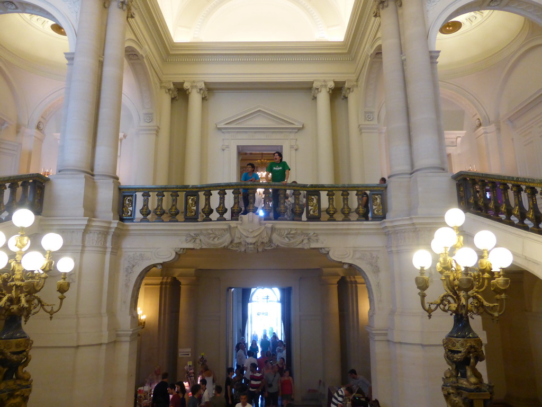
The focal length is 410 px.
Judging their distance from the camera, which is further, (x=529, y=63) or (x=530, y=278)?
(x=529, y=63)

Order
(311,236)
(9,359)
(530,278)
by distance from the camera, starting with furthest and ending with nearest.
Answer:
1. (530,278)
2. (311,236)
3. (9,359)

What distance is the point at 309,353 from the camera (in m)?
12.2

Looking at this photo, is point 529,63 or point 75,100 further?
point 529,63

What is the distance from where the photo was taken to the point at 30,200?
7.14 m

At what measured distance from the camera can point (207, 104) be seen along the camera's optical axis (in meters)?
13.6

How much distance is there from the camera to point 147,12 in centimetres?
1085

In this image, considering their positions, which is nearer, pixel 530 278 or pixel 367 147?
pixel 530 278

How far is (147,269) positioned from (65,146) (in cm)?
283

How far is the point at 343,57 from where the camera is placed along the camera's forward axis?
13.2 meters

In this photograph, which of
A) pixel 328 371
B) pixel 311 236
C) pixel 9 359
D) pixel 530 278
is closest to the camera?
pixel 9 359

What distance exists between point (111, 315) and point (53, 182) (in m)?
2.65

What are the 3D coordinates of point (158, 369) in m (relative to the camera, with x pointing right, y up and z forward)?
(-2.69, -3.97, 9.80)

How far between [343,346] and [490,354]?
386cm

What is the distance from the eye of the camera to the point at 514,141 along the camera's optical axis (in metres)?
13.0

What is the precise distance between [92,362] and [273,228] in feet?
12.7

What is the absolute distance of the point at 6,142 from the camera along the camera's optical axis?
13.4 metres

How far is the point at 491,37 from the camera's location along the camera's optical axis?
41.4 feet

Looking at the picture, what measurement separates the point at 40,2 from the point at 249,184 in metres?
6.06

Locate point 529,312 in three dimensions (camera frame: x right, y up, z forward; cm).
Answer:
(594, -251, 942)

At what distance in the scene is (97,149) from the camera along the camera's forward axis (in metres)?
8.05

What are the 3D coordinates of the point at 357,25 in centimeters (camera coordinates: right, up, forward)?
(244, 503, 1160)

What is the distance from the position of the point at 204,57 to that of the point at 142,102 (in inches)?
98.2
